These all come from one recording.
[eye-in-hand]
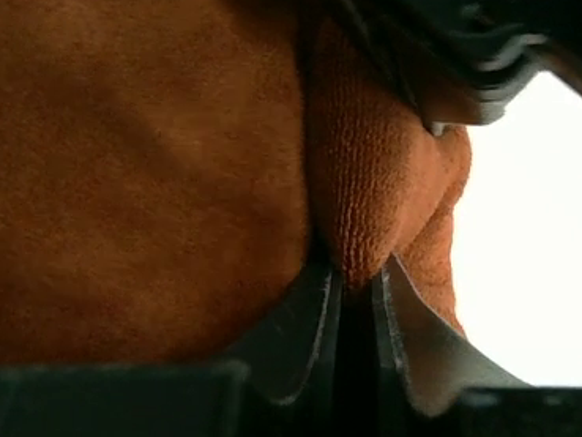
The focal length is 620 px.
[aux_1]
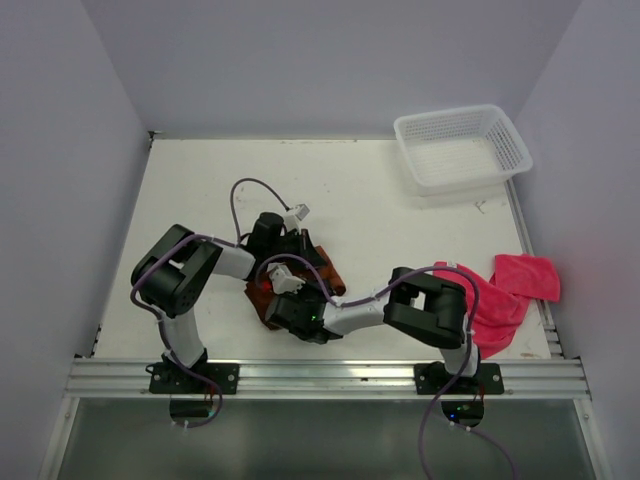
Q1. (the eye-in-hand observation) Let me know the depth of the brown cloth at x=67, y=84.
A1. About 101 mm.

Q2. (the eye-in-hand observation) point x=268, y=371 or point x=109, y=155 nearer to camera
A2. Point x=268, y=371.

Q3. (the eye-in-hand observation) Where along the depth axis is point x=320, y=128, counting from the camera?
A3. About 133 mm.

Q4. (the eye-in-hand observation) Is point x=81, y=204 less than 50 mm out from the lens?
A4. No.

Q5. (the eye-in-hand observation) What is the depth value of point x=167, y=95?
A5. About 113 mm.

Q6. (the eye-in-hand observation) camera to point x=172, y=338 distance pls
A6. About 116 mm.

